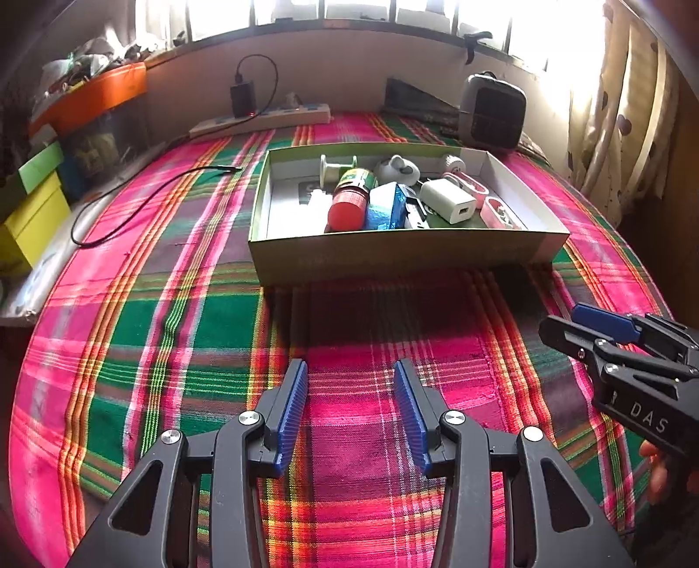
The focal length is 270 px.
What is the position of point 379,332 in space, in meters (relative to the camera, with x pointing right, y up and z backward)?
(0.016, -0.019, -0.144)

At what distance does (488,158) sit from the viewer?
24.7cm

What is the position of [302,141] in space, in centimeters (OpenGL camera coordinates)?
(-6.2, 21.0, -31.6)

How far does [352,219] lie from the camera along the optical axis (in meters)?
0.169

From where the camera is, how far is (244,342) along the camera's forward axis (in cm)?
13.8

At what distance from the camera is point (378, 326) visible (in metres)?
0.147

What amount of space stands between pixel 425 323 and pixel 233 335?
0.109m

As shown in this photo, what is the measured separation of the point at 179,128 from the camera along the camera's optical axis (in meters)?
0.421

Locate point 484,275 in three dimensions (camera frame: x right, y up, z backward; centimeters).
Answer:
(9.6, 1.5, -17.4)

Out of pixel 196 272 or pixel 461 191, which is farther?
pixel 461 191

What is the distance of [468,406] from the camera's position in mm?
117

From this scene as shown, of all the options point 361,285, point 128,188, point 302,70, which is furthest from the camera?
point 302,70

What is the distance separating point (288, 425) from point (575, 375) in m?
0.172

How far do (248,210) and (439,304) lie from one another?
0.568 feet

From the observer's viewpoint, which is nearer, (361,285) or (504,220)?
(361,285)

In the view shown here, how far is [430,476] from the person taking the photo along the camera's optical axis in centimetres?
6.4

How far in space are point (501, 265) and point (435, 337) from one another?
0.090m

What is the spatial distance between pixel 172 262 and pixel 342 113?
1.502 feet

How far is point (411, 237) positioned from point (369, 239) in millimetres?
24

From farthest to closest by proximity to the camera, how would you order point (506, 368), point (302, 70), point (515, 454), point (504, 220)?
1. point (302, 70)
2. point (504, 220)
3. point (506, 368)
4. point (515, 454)

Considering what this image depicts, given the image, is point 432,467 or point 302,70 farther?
point 302,70

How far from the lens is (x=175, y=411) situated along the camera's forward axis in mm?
109

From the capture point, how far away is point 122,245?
0.624 ft
